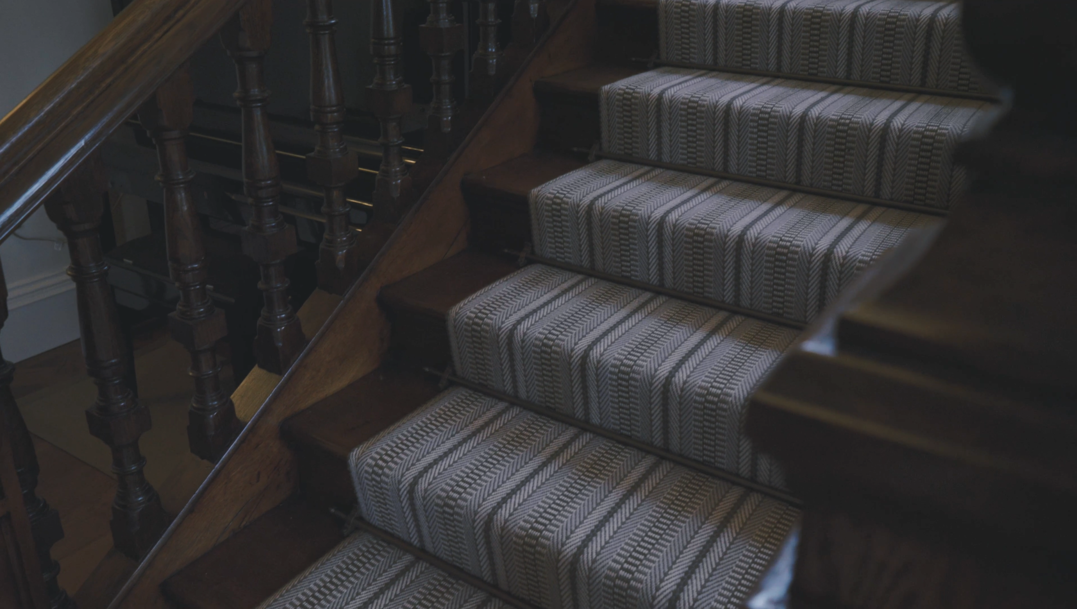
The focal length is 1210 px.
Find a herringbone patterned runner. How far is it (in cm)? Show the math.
Pixel: (712, 235)
Edge pixels: (531, 212), (932, 222)
Apparent span = √((932 - 531)² + (222 - 212)²) = 401 px
Physical span ≈ 70.3 cm
Depth = focal length × physical span / apparent span = 1210 × 70.3 / 401 = 212.1 cm
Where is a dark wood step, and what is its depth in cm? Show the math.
Pixel: (350, 428)
Edge pixels: (299, 479), (410, 369)
Apparent span = √((410 - 299)² + (479 - 369)²) = 156 px
Physical span ≈ 27.9 cm
Depth = focal length × physical span / apparent span = 1210 × 27.9 / 156 = 216.4 cm
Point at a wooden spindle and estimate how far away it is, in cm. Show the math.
Pixel: (107, 358)
Edge pixels: (74, 170), (139, 555)
Apparent span = √((139 - 74)² + (555 - 170)²) = 390 px
Physical span ≈ 61.4 cm
Depth = focal length × physical span / apparent span = 1210 × 61.4 / 390 = 190.5 cm
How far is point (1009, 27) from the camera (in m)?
0.96
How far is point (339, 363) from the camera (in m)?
2.22
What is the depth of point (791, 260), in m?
1.99
